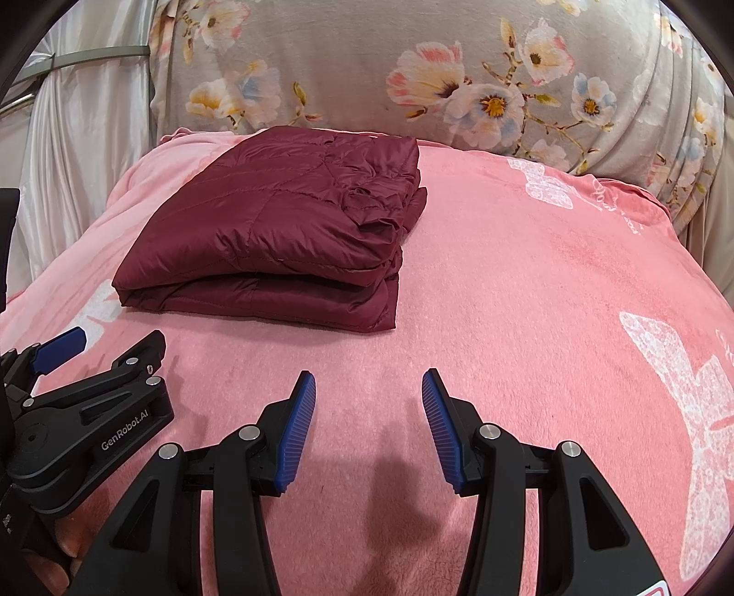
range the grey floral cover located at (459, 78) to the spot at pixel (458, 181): 290 millimeters
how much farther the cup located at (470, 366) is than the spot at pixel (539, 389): not in this picture
